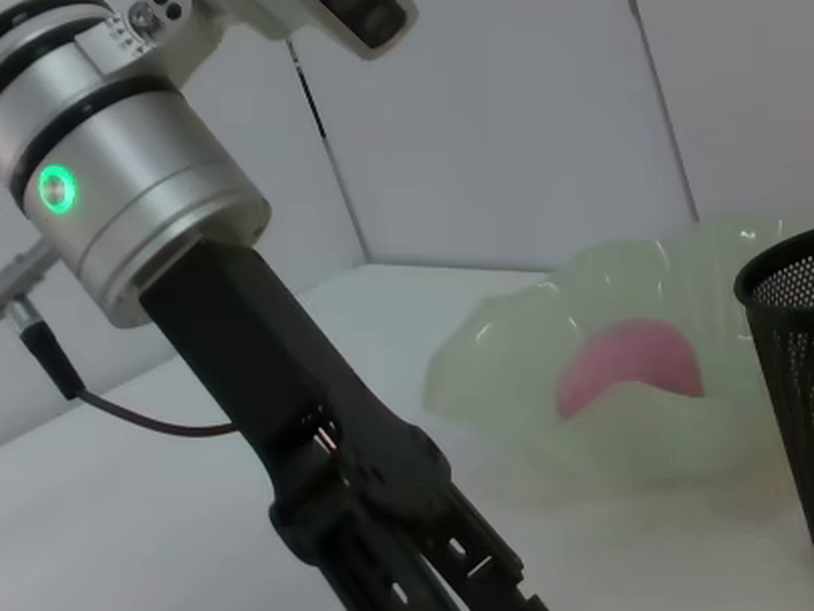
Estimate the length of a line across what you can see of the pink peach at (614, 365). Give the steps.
True size: about 6.0 cm
Endpoints: (563, 374), (694, 352)
Apparent size = sqrt((694 - 563)^2 + (374 - 352)^2) = 133 px
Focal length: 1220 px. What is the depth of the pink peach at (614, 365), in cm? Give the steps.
Depth = focal length * true size / apparent size = 1220 * 6.0 / 133 = 55.0 cm
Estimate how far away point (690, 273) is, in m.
0.637
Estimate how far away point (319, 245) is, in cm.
105.3
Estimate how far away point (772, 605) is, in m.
0.419
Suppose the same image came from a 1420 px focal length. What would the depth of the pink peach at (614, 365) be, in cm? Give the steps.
Depth = focal length * true size / apparent size = 1420 * 6.0 / 133 = 64.1 cm
